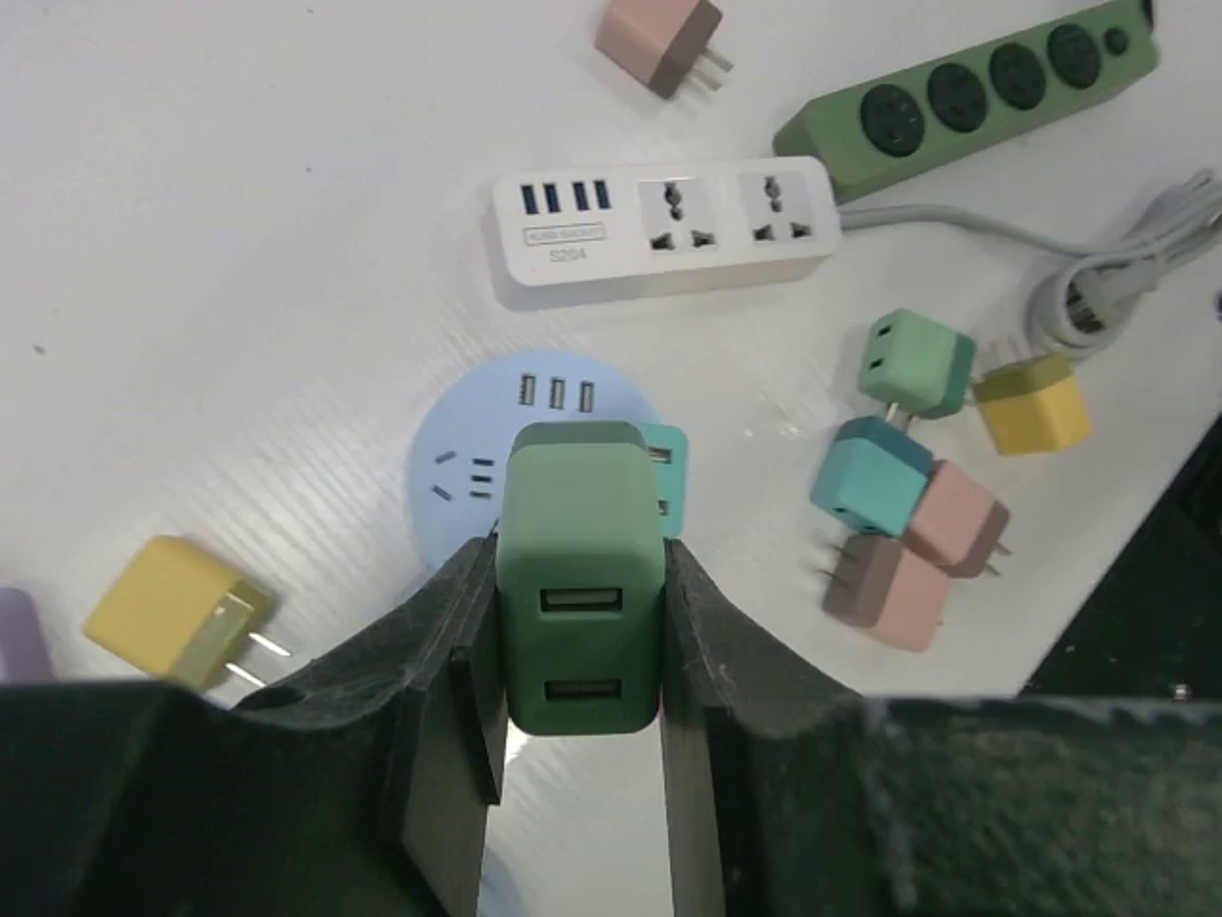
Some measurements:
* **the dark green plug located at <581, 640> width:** 25 mm
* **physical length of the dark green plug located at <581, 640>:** 56 mm
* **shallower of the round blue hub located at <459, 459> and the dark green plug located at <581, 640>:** The dark green plug
